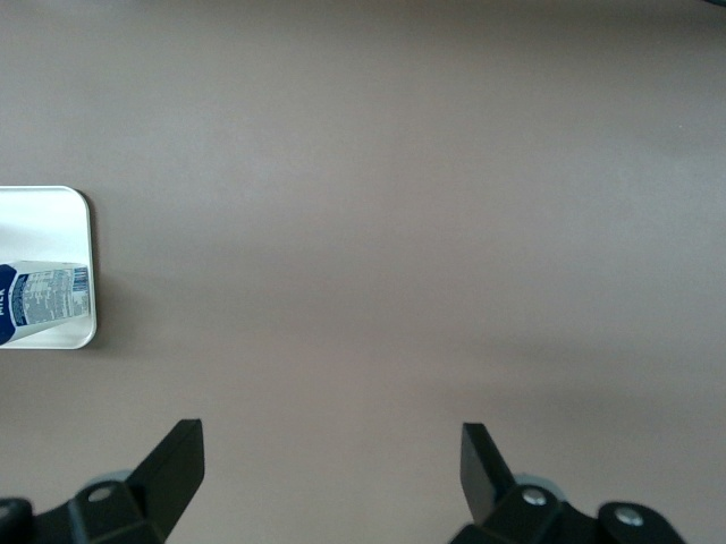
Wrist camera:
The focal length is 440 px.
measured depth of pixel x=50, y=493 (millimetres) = 631
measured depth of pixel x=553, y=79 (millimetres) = 540
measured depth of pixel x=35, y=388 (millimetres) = 615
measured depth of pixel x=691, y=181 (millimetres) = 545
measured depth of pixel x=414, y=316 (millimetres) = 579
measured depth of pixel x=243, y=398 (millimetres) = 602
